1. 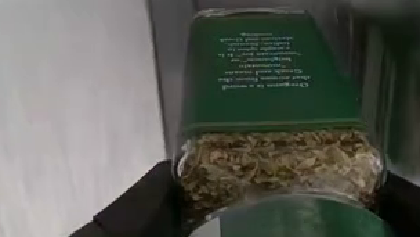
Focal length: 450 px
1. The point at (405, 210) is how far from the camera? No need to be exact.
I'd estimate 8 centimetres.
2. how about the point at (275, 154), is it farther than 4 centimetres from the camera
Yes.
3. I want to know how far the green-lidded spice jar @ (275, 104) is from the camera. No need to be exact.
Maybe 9 centimetres.
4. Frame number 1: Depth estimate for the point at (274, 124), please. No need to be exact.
It's 8 centimetres away.
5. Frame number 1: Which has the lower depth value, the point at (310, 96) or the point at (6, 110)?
The nearer one is the point at (310, 96).
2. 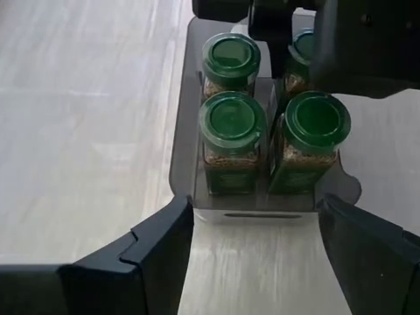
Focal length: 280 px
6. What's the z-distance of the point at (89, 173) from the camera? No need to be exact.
It's about 30 centimetres away.
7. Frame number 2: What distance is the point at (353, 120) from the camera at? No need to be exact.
Around 31 centimetres.
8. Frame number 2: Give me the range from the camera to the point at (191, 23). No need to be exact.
Its depth is about 27 centimetres.
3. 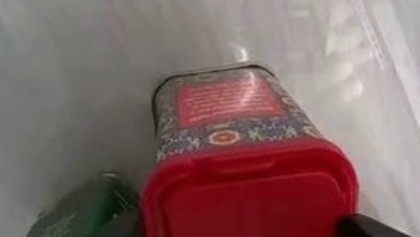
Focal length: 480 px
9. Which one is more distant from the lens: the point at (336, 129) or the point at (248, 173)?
The point at (336, 129), it's more distant.
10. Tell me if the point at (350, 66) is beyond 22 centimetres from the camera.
No.
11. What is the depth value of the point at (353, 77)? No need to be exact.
I'd say 17 centimetres.
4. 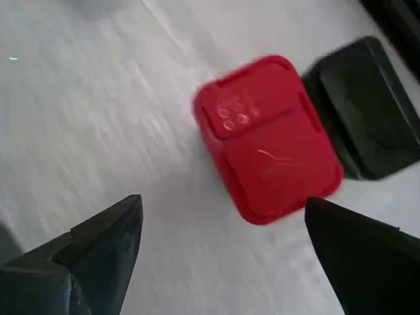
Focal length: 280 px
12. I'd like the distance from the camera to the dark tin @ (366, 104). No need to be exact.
The camera is 12 centimetres from the dark tin @ (366, 104).
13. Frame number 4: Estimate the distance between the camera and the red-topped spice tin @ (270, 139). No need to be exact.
Looks like 12 centimetres.
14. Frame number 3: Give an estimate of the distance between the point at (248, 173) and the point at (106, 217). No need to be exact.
The distance is about 6 centimetres.
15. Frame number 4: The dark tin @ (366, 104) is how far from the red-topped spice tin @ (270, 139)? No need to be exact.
Looks like 4 centimetres.
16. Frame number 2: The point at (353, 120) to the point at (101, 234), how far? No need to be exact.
They're about 29 centimetres apart.
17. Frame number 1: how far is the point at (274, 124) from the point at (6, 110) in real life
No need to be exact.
Roughly 18 centimetres in a straight line.
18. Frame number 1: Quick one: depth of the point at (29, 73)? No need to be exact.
Around 22 centimetres.
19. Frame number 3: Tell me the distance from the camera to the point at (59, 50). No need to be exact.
The point at (59, 50) sits about 16 centimetres away.
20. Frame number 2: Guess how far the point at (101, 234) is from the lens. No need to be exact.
Its depth is about 27 centimetres.
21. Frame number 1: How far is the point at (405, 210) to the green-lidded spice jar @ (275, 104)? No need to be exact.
Somewhere around 3 centimetres.
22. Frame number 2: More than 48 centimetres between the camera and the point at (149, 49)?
No.
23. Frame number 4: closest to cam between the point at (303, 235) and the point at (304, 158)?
Should be the point at (304, 158).
